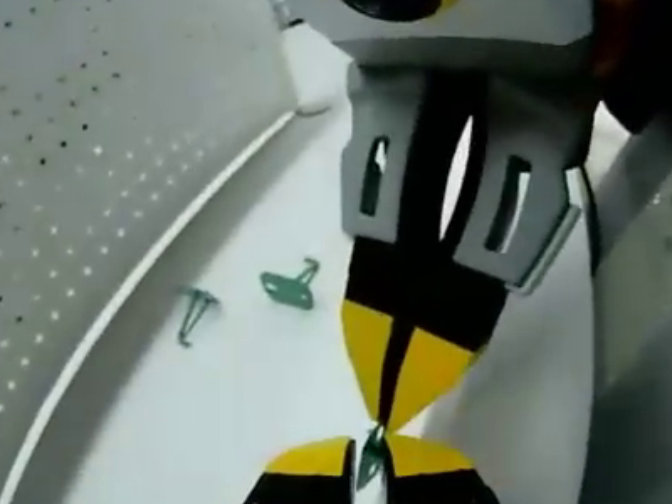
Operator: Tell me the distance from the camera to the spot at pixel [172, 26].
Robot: The spot at pixel [172, 26] sits about 11.6in away.
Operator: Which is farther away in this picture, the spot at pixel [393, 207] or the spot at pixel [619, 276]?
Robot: The spot at pixel [619, 276], by depth.
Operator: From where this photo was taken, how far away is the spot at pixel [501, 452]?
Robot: Roughly 5.3in.
